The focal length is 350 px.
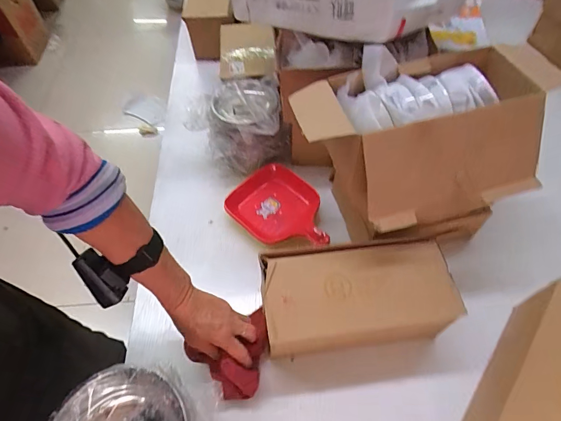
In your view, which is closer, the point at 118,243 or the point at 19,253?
the point at 118,243

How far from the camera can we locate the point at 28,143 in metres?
0.265

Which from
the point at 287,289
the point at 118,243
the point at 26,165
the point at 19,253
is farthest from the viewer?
the point at 19,253

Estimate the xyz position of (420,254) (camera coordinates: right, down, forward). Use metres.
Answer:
(0.206, 0.065, 0.521)

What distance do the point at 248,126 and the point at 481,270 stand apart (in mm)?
491

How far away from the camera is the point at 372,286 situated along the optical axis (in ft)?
1.627

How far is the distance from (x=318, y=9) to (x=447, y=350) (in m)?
0.601

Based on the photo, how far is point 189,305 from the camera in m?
0.464

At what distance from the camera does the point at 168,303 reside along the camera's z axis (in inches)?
18.03

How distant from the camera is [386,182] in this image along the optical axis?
46.2cm

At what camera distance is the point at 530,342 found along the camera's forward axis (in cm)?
45.3

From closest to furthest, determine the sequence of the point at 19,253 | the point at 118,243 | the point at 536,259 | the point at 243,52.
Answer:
1. the point at 118,243
2. the point at 536,259
3. the point at 243,52
4. the point at 19,253

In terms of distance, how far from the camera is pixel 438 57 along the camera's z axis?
51.3 cm

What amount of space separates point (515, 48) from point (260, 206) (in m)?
0.507

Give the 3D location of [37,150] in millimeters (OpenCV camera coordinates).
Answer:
(-188, -47, 273)

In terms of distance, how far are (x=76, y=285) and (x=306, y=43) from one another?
1.304 m

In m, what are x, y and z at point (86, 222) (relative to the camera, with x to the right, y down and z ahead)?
(-0.198, 0.013, 0.361)

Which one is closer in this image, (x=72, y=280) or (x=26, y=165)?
(x=26, y=165)

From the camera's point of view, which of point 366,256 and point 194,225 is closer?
point 366,256

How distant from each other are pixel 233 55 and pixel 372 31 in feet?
1.298

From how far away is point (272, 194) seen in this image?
73.1 cm

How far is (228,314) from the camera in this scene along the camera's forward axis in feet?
1.613

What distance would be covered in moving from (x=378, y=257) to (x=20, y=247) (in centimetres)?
139.8
